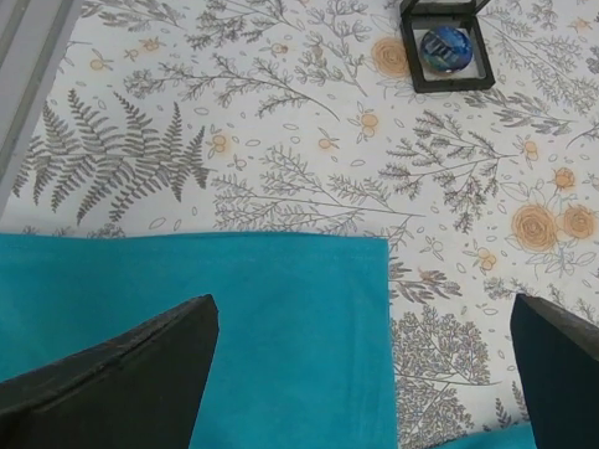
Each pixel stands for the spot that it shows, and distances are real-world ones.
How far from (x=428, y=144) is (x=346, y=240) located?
0.353 feet

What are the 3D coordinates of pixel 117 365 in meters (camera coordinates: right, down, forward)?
(-0.031, 0.024, 0.096)

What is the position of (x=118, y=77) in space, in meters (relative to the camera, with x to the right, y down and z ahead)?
(-0.131, -0.108, 0.414)

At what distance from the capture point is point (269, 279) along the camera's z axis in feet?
1.223

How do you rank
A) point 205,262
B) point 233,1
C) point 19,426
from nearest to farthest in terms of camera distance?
point 19,426, point 205,262, point 233,1

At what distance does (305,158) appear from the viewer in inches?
16.00

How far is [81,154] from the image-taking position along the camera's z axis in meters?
0.393

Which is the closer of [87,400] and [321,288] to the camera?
[87,400]

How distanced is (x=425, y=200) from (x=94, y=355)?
33.3 centimetres

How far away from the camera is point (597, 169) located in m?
0.427

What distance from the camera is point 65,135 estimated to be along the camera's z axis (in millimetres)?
397

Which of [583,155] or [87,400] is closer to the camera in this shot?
[87,400]

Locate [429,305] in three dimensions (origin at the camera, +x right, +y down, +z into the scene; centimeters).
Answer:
(9.5, 5.9, 37.8)

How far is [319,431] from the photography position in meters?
0.344

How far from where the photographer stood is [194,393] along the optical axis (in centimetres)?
13.5

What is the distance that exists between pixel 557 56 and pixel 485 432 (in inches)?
13.13

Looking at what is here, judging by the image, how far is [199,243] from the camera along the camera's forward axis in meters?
0.377

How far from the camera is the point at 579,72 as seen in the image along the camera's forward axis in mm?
457

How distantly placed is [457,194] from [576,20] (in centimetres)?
22.8

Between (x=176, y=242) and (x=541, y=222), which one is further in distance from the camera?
(x=541, y=222)

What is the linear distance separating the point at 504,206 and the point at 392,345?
145 mm

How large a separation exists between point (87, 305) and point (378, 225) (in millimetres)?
204

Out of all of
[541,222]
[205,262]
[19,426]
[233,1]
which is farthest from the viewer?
[233,1]
